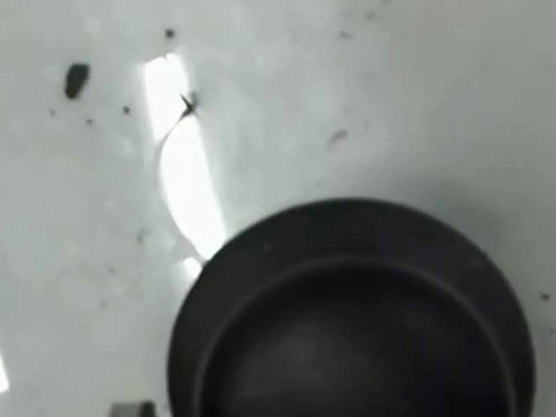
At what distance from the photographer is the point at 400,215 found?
0.546 ft

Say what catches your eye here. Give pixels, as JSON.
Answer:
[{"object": "glass lid", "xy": [402, 127]}]

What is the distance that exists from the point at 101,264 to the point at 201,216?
2.2 centimetres

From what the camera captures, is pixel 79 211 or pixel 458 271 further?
pixel 79 211

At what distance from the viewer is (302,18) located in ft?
0.64

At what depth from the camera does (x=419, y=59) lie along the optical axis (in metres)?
0.19

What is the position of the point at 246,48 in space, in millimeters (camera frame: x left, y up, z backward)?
(6, 29, -195)

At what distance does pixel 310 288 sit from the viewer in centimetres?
14.9

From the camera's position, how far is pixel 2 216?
0.20 meters

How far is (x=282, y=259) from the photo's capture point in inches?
6.16

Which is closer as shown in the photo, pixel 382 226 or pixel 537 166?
pixel 382 226

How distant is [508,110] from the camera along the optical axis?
0.19 metres

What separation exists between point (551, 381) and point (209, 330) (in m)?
0.07

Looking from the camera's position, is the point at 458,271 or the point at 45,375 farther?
the point at 45,375

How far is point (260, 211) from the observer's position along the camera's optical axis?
19.7 centimetres

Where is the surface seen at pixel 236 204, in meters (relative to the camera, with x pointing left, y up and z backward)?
(0.008, 0.001, -0.197)

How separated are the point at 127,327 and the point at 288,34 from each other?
0.06 metres

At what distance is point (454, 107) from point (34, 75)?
0.259 feet
